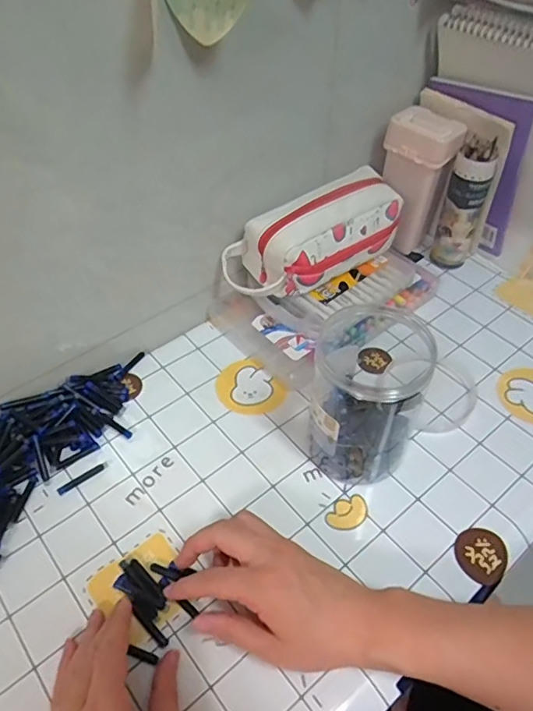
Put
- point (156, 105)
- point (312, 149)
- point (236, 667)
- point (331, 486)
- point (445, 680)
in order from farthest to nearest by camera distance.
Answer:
point (312, 149) > point (331, 486) > point (156, 105) > point (236, 667) > point (445, 680)

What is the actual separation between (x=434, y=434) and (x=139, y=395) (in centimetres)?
32.2

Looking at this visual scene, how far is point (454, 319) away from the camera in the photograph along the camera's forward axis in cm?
69.7

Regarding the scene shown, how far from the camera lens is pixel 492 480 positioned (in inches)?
21.32

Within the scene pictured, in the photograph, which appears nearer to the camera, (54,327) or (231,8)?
(231,8)

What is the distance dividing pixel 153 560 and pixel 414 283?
1.498 ft

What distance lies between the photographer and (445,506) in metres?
0.518

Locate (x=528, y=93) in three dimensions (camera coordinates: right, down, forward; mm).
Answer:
(301, -301, 622)

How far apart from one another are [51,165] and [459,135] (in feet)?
1.607

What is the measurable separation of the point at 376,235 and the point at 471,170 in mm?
143

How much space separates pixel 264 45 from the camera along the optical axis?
51.7 cm

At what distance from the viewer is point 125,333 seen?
61.6 centimetres

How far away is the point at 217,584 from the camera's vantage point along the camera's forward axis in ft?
1.356

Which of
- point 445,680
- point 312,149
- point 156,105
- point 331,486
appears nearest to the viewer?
point 445,680

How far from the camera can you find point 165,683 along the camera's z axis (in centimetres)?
39.9

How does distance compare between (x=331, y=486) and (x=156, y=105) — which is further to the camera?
(x=331, y=486)

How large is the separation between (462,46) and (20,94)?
50.3 cm

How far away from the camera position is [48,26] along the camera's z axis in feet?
1.256

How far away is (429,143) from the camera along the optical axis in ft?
2.125

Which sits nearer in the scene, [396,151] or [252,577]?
[252,577]

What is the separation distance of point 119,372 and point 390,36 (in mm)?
487

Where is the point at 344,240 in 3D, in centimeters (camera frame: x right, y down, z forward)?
(9.0, -13.2, 62.0)

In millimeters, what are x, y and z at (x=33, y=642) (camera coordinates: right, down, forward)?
(-186, 229, 433)
